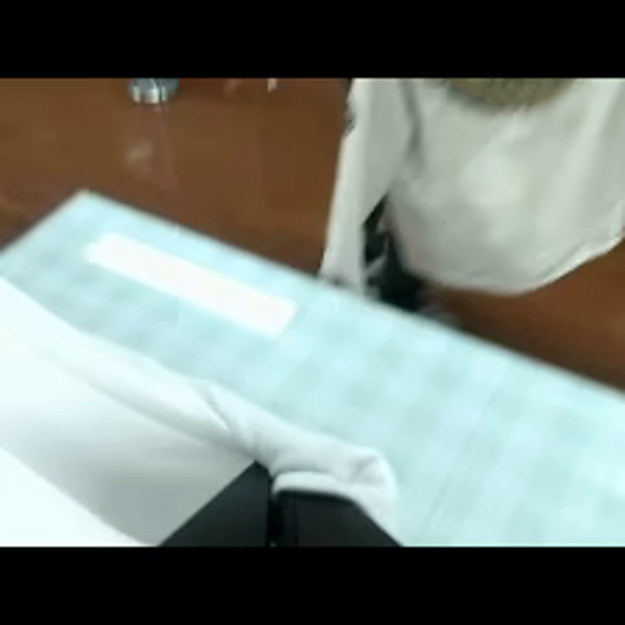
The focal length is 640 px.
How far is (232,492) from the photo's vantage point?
16.1 cm

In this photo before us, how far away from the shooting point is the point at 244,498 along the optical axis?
0.516ft

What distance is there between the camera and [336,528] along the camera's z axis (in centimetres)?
13.9

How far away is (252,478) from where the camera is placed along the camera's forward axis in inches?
6.78
